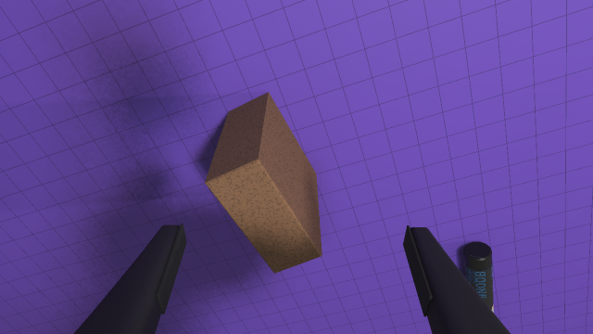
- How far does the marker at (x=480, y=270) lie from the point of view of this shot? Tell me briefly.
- 0.297 metres.
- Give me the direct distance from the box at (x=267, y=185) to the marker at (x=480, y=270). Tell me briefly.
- roughly 0.197 metres
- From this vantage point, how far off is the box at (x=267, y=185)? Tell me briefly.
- Roughly 0.184 metres.
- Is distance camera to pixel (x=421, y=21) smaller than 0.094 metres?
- No.
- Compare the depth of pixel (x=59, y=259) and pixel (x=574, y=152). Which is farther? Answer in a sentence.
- Pixel (x=59, y=259) lies farther out.
